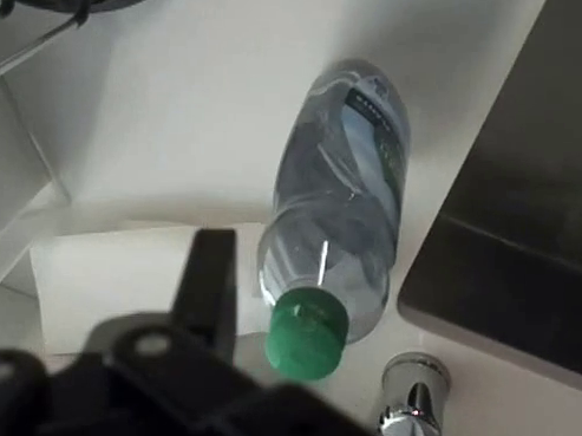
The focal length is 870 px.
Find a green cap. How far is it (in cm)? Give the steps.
Pixel: (306, 337)
Endpoints: (270, 326), (345, 341)
Span in the image = √((345 - 270)² + (341 - 326)²) = 76 px
Real span ≈ 2.8 cm
Depth = focal length × real span / span in the image = 870 × 2.8 / 76 = 32.1 cm
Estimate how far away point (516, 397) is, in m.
0.587
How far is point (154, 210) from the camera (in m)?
0.568
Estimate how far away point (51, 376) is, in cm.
11.3
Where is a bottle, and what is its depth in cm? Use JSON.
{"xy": [327, 248], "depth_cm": 34.6}
